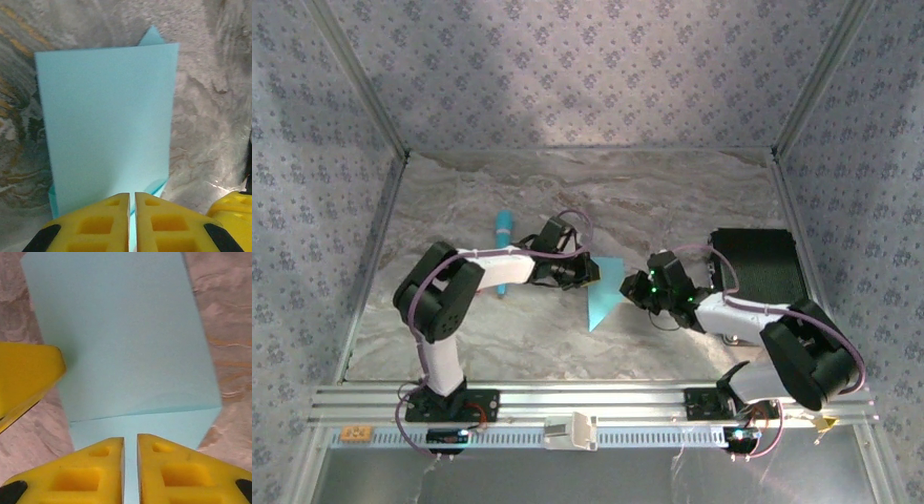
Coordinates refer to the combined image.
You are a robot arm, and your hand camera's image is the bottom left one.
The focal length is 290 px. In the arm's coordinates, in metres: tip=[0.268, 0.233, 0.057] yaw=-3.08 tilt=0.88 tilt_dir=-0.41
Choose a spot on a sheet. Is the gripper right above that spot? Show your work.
Sheet: at (120, 310)
Where the gripper would land: (202, 417)
Error right in the image ≈ -0.046 m
Error up in the image ≈ 0.046 m
Image right, in the arm's axes = (cos(yaw), sin(yaw)) = (cos(-3.08), sin(-3.08)) = (-0.998, -0.062)
Image up, in the arm's axes = (-sin(yaw), cos(yaw)) = (0.062, -0.998)
Move = error right · image right + error up · image up = -0.046 · (-0.998, -0.062) + 0.046 · (0.062, -0.998) = (0.049, -0.043) m
Target = tip + move = (0.268, 0.233) + (0.049, -0.043) = (0.317, 0.190) m
Length of the move = √(0.049² + (-0.043)²) = 0.065 m
Lined up (within 0.02 m)? 0.065 ≥ 0.02, so no
